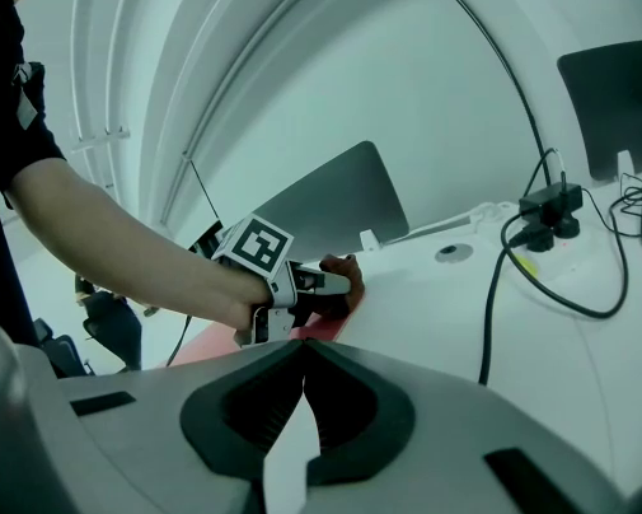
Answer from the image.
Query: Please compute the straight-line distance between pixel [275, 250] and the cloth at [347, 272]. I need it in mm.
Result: 135 mm
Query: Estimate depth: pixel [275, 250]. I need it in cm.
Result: 22.6 cm
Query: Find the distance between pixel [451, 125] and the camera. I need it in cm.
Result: 45.4 cm
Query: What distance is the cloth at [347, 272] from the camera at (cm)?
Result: 31.2 cm
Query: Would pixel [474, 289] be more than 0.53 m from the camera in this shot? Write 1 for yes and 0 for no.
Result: 0
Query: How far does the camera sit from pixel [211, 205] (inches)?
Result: 53.3 in
